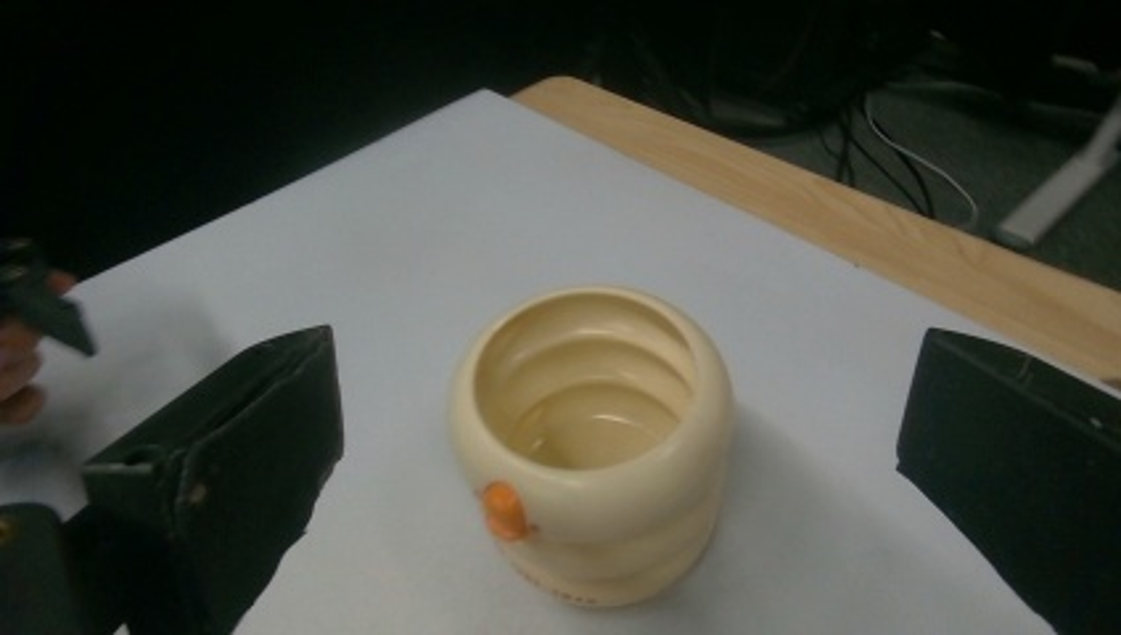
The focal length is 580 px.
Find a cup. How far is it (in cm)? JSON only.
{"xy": [590, 416], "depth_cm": 26.7}
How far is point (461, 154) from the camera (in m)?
0.50
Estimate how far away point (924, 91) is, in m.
1.66
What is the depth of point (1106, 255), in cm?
116.8
